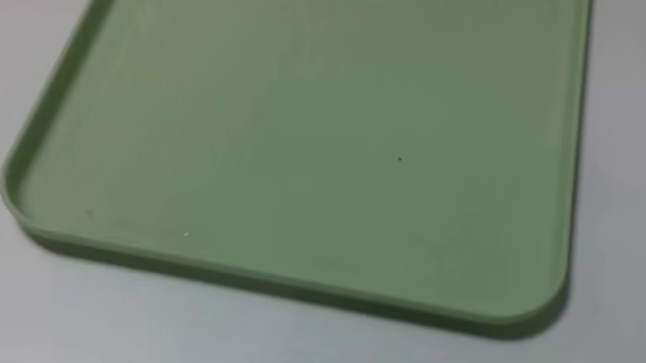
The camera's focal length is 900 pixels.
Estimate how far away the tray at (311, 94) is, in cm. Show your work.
Actual span ≈ 25.7 cm
Opposite edges: (57, 68), (579, 113)
Span in the image = √((579 − 57)² + (113 − 68)²) = 524 px
Distance from the camera = focal length × actual span ÷ span in the image = 900 × 25.7 ÷ 524 = 44.1 cm
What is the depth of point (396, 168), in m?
0.425
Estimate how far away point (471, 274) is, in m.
0.394
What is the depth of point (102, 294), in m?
0.380
